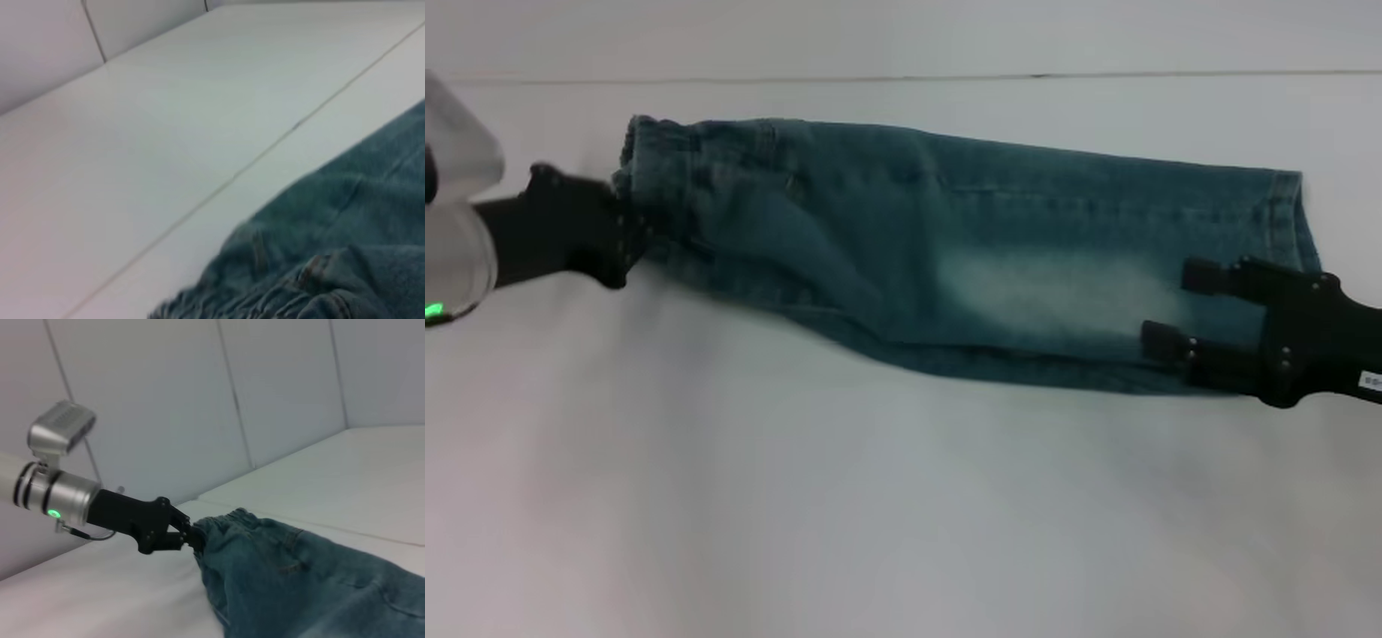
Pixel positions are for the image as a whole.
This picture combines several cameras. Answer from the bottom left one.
(1) Which is nearer to us in this shot, the spot at (345, 579) or the spot at (181, 454)?
(a) the spot at (181, 454) (b) the spot at (345, 579)
Solution: b
(2) how far is it the spot at (345, 579) to the spot at (304, 472)
(a) 493 mm (b) 1037 mm
Solution: a
(3) Give me the depth of the spot at (123, 372).
(a) 1372 mm (b) 810 mm
Solution: b
(4) how far away is the spot at (400, 488) from the spot at (220, 381)
(a) 461 mm (b) 919 mm (c) 651 mm (d) 327 mm
Solution: a
(5) Which is farther out, the spot at (400, 488) or the spot at (304, 472)?
(a) the spot at (400, 488) (b) the spot at (304, 472)
Solution: b
